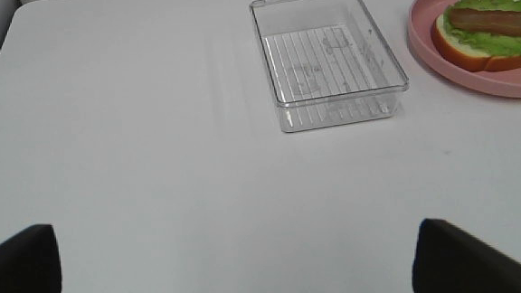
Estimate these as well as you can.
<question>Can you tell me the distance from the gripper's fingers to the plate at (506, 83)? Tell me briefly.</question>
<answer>Estimated at 17.7in.</answer>
